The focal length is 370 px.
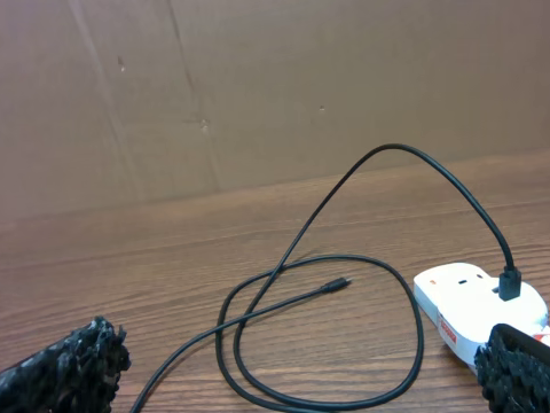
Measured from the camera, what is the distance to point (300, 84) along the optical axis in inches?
22.57

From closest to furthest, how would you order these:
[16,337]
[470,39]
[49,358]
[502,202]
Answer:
1. [49,358]
2. [16,337]
3. [502,202]
4. [470,39]

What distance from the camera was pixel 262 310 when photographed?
361 mm

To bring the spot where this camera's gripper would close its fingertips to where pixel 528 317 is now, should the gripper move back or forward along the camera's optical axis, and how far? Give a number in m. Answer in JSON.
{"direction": "forward", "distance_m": 0.132}

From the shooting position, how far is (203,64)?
0.574 meters

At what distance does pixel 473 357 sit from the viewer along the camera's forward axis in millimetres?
232

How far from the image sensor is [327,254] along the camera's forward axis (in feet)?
1.408

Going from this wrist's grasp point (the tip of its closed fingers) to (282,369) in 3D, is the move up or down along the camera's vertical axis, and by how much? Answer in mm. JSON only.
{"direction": "down", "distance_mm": 97}

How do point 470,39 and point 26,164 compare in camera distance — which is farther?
point 26,164

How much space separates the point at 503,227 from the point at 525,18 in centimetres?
32.8

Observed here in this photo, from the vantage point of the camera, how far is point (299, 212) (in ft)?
1.746

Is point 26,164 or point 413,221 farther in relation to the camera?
point 26,164

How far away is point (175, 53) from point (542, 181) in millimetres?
557

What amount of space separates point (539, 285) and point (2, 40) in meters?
0.768

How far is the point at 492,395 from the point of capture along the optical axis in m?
0.087

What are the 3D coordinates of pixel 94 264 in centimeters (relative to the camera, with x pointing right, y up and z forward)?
(-24.1, -7.8, 52.0)

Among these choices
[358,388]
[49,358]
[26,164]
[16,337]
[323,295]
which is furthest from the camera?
[26,164]

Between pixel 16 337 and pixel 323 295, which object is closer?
pixel 323 295

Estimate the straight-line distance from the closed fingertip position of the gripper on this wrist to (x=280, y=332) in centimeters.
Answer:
25.6

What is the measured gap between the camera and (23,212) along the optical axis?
71.5 centimetres

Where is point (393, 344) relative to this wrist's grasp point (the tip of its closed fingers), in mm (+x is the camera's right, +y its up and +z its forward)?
(89, -79, 202)

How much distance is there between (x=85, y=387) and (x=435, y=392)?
249mm

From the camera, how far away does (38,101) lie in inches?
24.51

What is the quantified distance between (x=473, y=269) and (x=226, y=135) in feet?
1.418

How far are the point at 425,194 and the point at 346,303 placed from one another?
23.7 centimetres

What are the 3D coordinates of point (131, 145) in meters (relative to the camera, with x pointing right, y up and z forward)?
(-0.237, 0.102, 0.641)

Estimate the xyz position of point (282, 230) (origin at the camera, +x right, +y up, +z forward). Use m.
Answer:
(0.011, -0.031, 0.499)
